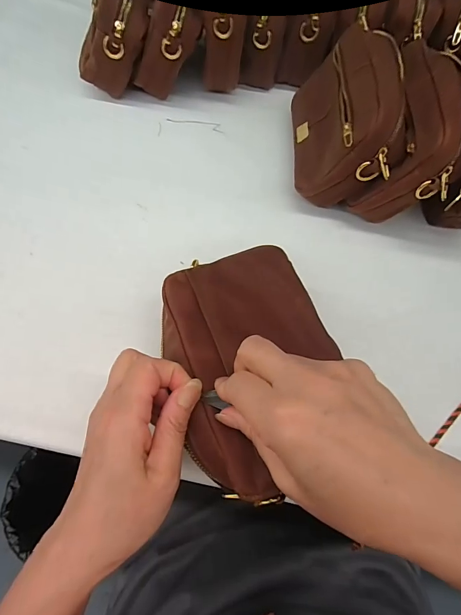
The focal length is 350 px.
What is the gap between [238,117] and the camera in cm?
50.1

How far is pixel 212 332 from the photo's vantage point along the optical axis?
0.26 metres

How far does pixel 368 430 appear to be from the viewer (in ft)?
0.53

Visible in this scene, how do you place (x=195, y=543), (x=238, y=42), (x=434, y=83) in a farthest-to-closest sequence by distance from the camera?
(x=238, y=42), (x=195, y=543), (x=434, y=83)

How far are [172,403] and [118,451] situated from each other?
43mm

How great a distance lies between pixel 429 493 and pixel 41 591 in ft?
0.67

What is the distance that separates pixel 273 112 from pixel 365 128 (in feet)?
0.71

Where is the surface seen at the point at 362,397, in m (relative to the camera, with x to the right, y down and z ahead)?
(0.065, 0.044, 0.173)

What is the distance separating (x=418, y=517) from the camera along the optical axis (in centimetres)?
14.9

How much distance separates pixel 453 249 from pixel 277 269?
0.26m

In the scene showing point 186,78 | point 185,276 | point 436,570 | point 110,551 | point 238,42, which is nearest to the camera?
point 436,570

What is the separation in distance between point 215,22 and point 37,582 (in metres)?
0.55

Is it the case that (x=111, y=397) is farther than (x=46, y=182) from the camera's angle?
No

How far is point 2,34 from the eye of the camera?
55.0 cm

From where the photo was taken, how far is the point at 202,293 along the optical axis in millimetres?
281

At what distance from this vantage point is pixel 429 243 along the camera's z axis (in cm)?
42.5

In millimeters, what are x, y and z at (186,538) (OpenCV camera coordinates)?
(-52, 268, 405)

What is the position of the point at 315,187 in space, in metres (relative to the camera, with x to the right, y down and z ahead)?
(0.093, -0.131, 0.381)

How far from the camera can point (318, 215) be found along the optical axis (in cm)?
44.0

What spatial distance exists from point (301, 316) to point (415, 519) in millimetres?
155

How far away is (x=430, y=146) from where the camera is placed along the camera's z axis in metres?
0.32

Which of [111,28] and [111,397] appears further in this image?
[111,28]
